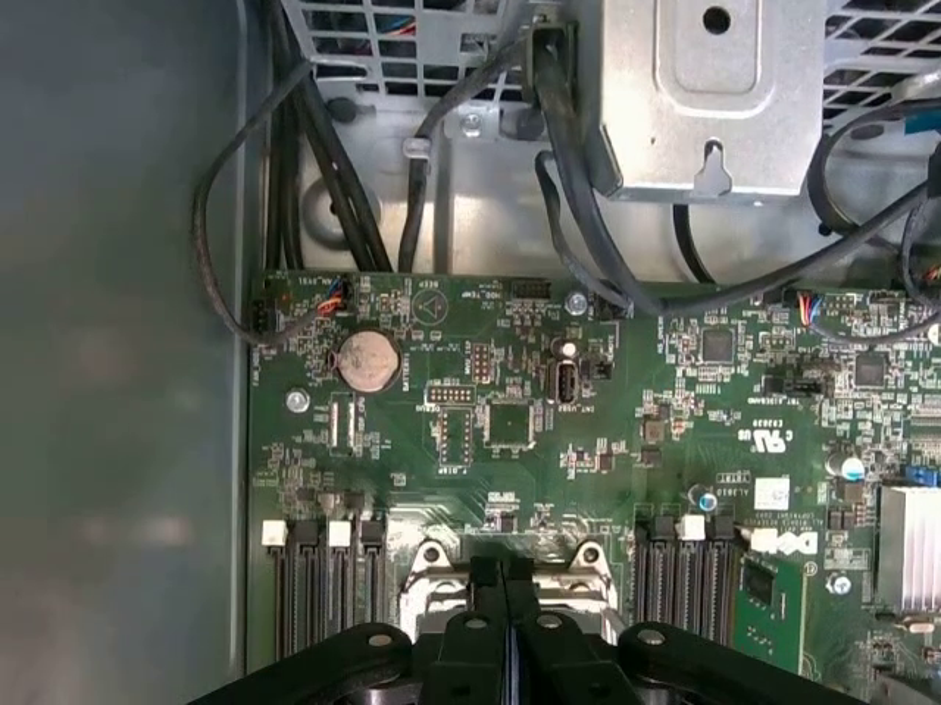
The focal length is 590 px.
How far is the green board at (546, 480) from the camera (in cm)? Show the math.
True span ≈ 22.5 cm
Endpoints: (250, 466), (876, 496)
Apparent span = sqrt((876 - 250)^2 + (496 - 466)^2) = 627 px
Distance from the camera = focal length * true span / apparent span = 590 * 22.5 / 627 = 21.2 cm
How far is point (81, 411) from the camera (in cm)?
10.7
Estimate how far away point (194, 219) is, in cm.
15.3
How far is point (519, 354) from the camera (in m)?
0.203
